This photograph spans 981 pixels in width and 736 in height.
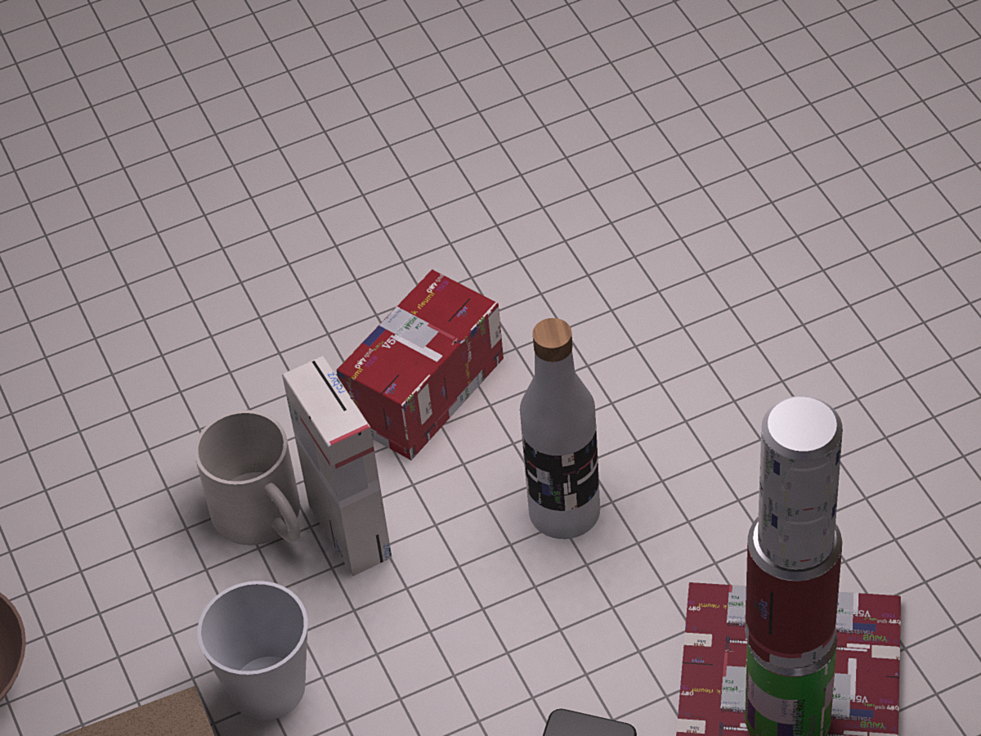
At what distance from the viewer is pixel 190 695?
1.90 metres

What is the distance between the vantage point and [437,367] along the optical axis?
2.07 m

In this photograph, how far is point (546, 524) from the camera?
80.25 inches

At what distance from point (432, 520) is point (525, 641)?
5.70 inches

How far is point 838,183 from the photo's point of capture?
228.0cm

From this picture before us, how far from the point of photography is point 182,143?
7.769 ft

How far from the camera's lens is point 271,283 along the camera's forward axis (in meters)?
2.25

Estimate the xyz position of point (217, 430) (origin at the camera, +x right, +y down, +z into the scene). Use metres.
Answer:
(-0.227, 0.052, 2.048)

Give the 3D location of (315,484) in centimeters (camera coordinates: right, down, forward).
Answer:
(-14.3, 9.5, 201.8)

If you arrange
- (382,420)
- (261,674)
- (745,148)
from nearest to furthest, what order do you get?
(261,674), (382,420), (745,148)

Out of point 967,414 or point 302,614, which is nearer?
point 302,614

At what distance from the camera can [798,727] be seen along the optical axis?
1.86 meters

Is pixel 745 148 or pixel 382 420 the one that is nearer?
pixel 382 420

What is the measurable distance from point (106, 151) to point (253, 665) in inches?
24.18

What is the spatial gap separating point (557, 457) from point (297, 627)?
0.804ft

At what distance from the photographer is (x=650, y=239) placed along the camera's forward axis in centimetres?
225.2

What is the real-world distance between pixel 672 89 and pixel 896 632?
648 mm
